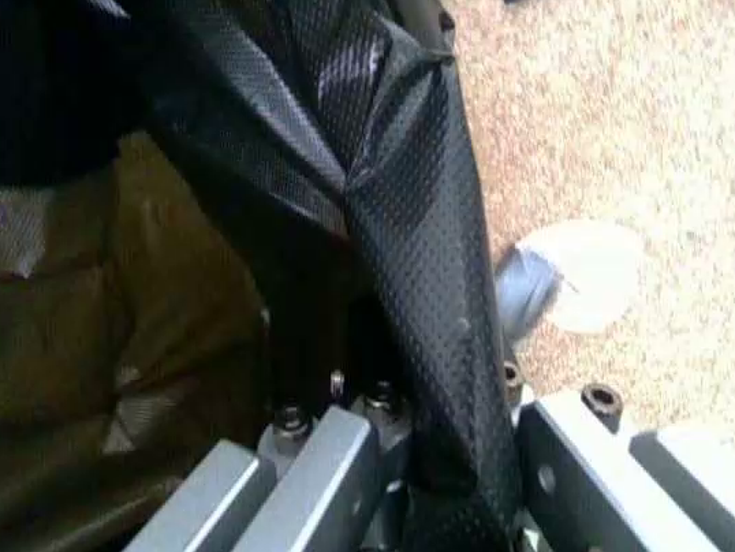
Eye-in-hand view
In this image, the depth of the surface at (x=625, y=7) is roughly 359 millimetres.
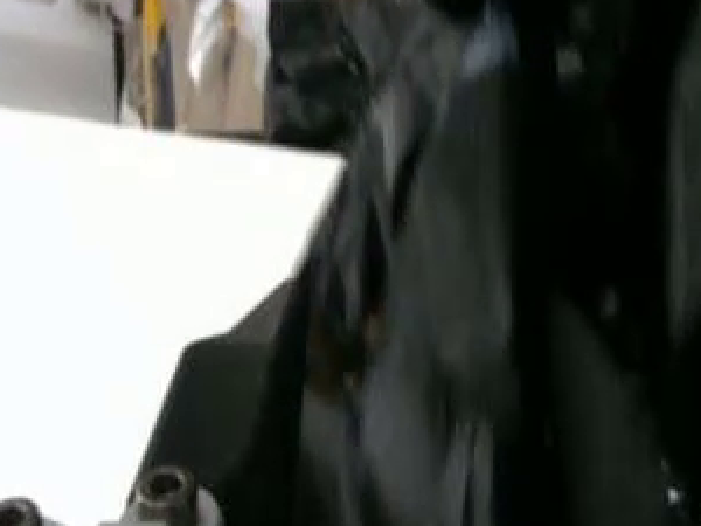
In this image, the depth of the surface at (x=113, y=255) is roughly 543 millimetres.
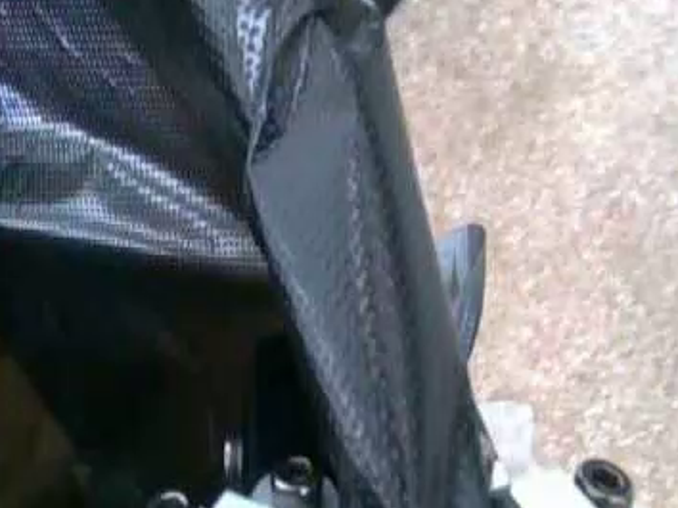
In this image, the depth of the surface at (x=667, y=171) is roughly 359 millimetres.
